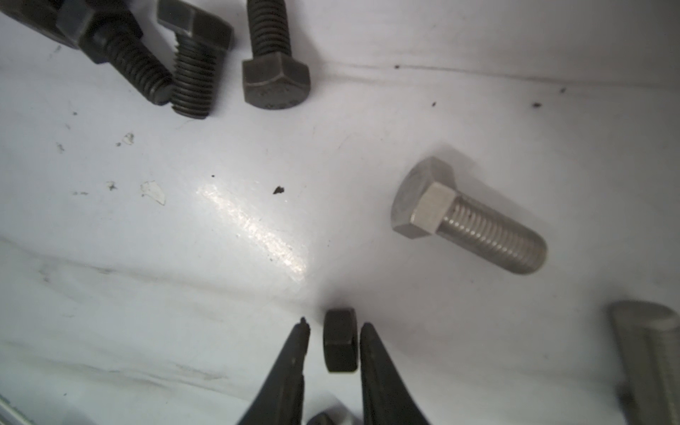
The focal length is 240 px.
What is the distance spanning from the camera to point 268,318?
0.371 ft

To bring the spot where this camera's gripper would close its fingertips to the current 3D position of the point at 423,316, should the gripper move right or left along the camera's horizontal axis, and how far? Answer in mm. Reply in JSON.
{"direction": "right", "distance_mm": 41}

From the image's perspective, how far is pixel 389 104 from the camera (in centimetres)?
8.9

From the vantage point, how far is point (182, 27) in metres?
0.075

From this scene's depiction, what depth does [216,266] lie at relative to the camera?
0.112 m

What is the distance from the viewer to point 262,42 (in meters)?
0.079

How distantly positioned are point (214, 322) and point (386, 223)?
0.096 meters

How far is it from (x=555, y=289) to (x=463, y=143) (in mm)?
65

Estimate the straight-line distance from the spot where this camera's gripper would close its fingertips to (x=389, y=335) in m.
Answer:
0.030

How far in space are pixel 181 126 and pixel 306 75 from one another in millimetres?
61

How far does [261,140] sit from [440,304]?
3.87 inches

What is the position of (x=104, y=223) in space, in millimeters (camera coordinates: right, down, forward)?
(-111, 11, 117)

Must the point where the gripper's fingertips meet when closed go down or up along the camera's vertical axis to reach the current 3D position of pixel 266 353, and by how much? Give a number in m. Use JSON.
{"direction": "down", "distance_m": 0.020}

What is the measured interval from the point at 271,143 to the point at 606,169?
12.2 cm

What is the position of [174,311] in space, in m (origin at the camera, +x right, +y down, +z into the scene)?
(-0.079, 0.052, 0.120)

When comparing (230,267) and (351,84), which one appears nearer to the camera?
(351,84)

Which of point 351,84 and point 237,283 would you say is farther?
point 237,283

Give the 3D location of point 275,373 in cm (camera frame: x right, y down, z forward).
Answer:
(-1.6, 4.6, 6.8)

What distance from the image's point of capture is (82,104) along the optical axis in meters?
0.107

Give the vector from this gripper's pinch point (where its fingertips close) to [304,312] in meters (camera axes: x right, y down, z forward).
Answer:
(-0.011, -0.002, 0.016)

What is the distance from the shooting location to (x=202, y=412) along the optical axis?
0.129 m

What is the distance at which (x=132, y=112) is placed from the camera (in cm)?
10.4

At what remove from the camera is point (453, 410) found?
108 mm

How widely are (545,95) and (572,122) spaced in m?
0.013
